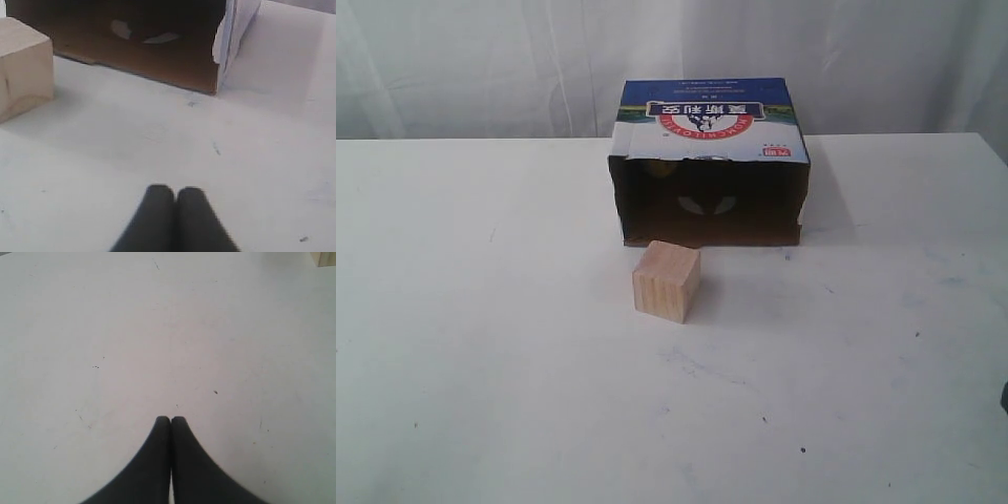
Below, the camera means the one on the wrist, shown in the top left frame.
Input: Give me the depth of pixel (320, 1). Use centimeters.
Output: 75.4 cm
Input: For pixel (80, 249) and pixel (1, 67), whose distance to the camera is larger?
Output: pixel (1, 67)
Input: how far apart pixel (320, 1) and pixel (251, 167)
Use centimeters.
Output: 44.5 cm
